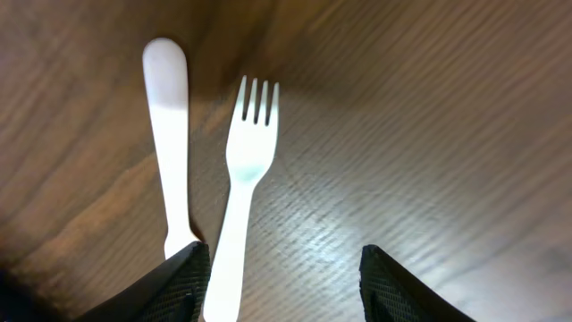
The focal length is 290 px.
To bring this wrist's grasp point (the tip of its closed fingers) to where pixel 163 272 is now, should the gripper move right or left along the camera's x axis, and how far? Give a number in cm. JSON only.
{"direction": "left", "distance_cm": 2.8}

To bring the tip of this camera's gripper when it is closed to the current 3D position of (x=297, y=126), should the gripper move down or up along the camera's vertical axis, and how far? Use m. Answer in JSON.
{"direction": "up", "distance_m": 0.053}

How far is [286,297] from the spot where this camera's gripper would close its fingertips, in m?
0.106

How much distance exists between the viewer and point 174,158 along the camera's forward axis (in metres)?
0.164

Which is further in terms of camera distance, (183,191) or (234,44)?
(183,191)

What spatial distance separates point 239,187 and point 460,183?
0.123m

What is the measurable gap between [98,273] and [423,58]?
0.766ft

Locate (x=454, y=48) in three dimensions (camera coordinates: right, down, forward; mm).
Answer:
(84, -54, 141)

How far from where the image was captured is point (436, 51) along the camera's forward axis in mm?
141

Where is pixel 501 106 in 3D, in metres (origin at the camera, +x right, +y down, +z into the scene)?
(0.111, -0.027, 0.146)

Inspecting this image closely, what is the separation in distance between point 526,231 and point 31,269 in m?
0.311

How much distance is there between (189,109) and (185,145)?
0.020m

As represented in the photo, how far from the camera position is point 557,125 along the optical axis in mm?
147

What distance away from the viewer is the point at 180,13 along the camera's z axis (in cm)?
14.4

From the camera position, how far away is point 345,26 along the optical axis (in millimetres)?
141

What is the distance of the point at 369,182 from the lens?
16.2 centimetres

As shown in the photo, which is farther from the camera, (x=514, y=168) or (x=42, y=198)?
(x=42, y=198)

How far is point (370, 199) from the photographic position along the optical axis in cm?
16.4

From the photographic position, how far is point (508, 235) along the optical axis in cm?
16.5

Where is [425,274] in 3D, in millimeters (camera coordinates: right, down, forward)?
(87, 70, 176)

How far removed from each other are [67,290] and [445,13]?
0.921 feet

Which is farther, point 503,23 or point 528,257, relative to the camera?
point 528,257

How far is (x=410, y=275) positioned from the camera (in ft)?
0.237

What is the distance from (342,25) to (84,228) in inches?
7.60

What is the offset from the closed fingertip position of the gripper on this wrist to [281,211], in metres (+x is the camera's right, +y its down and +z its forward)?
(-0.001, -0.005, 0.075)
